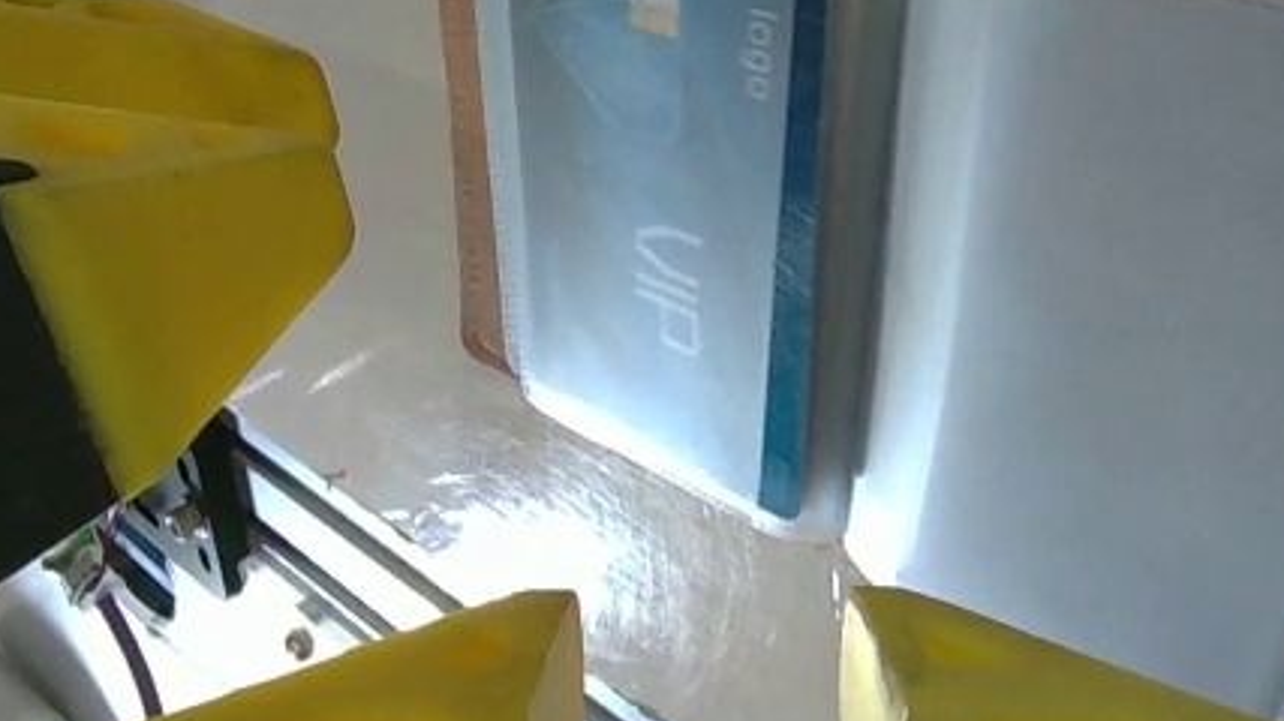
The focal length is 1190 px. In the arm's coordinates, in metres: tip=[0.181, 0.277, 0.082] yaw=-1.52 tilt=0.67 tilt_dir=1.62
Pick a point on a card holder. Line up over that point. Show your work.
Card holder: pixel (1261, 268)
Going straight down, the gripper lands at: (1041, 334)
Error right in the image: about 0.021 m
Error up in the image: about 0.015 m
Image right, in the arm's axes = (cos(yaw), sin(yaw)) = (cos(-1.52), sin(-1.52)) = (0.051, -0.999)
Image up, in the arm's axes = (-sin(yaw), cos(yaw)) = (0.999, 0.051)
Move = error right * image right + error up * image up = 0.021 * (0.051, -0.999) + 0.015 * (0.999, 0.051) = (0.016, -0.020) m
New position = tip + move = (0.181, 0.277) + (0.016, -0.020) = (0.197, 0.257) m
Distance to move = sqrt(0.016^2 + (-0.020)^2) = 0.026 m
Lined up already (within 0.02 m)? 0.026 >= 0.02, so no
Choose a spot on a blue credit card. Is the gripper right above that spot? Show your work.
Blue credit card: pixel (666, 31)
Going straight down, the gripper lands at: (1041, 334)
Error right in the image: about -0.052 m
Error up in the image: about 0.028 m
Image right, in the arm's axes = (cos(yaw), sin(yaw)) = (cos(-1.52), sin(-1.52)) = (0.051, -0.999)
Image up, in the arm's axes = (-sin(yaw), cos(yaw)) = (0.999, 0.051)
Move = error right * image right + error up * image up = -0.052 * (0.051, -0.999) + 0.028 * (0.999, 0.051) = (0.025, 0.053) m
New position = tip + move = (0.181, 0.277) + (0.025, 0.053) = (0.206, 0.330) m
Distance to move = sqrt(0.025^2 + 0.053^2) = 0.059 m
Lined up (within 0.02 m)? 0.059 >= 0.02, so no
